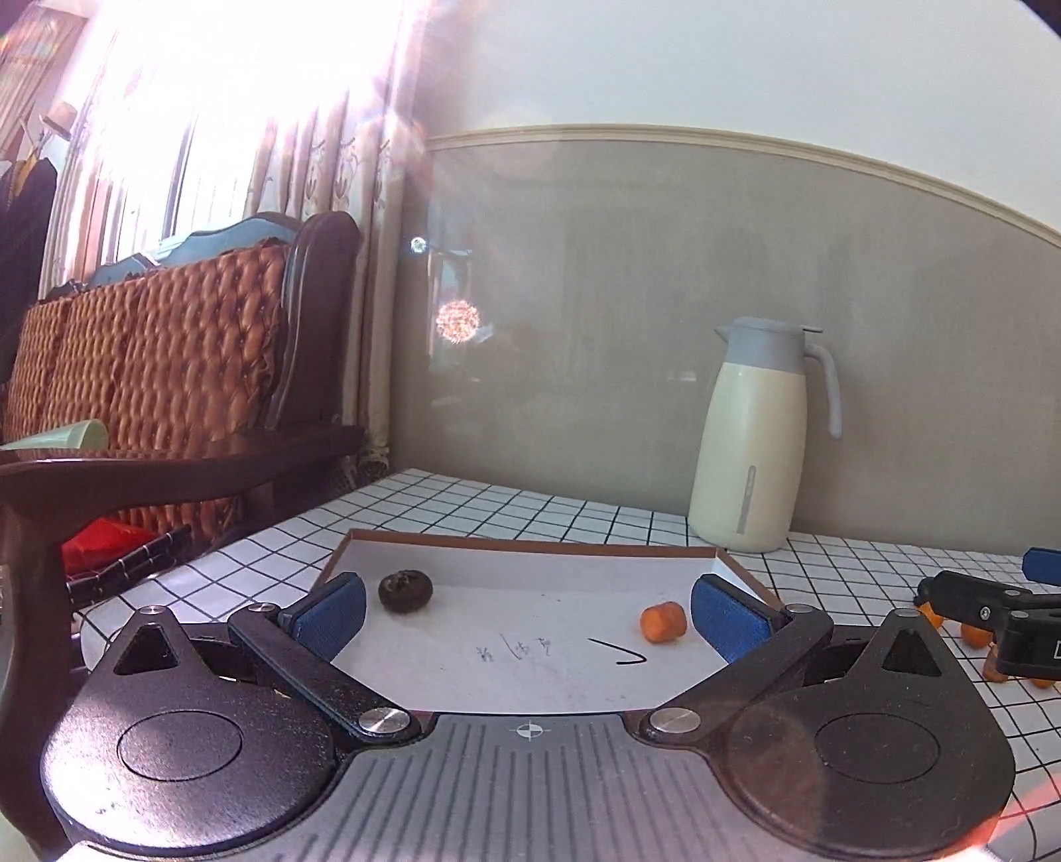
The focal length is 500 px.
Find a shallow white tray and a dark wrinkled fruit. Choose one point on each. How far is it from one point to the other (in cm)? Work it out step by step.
Shallow white tray: pixel (531, 554), depth ≈ 41.1 cm
Dark wrinkled fruit: pixel (405, 589), depth ≈ 35.6 cm
Offset across the image ≈ 9.6 cm
Depth offset = 41.1 − 35.6 = 5.5 cm
Total distance = √(offset across the image² + depth offset²) = √(9.6² + 5.5²) = 11.1 cm
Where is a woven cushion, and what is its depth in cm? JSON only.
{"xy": [166, 370], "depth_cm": 67.7}
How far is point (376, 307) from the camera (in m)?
0.733
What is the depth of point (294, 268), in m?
0.618
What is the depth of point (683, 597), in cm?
42.0
